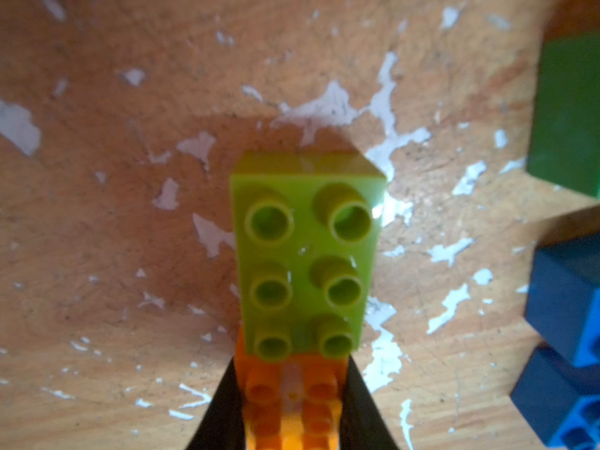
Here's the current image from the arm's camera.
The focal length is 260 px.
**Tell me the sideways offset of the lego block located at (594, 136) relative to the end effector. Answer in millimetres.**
Right 64 mm.

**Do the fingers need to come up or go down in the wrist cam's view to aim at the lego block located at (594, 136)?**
Up.

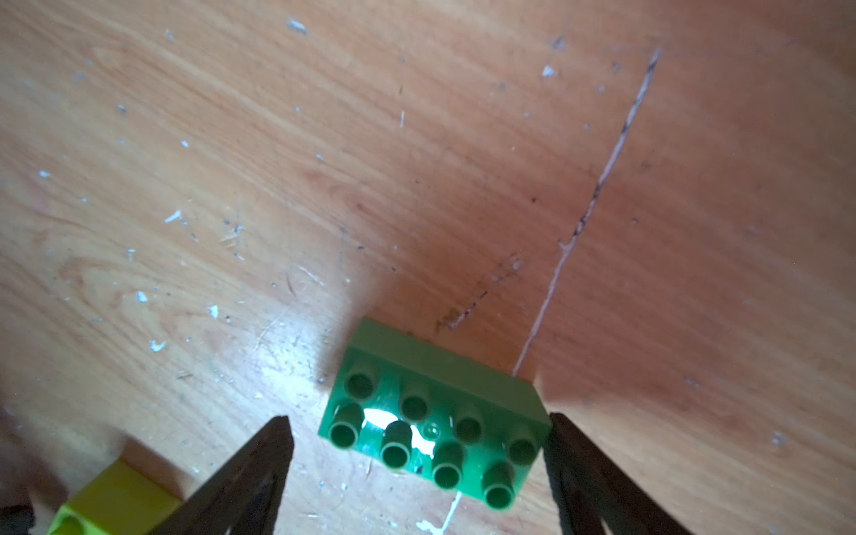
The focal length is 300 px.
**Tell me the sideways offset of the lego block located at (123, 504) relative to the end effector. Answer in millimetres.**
Left 116 mm.

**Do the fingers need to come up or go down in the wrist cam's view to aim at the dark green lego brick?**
Up.

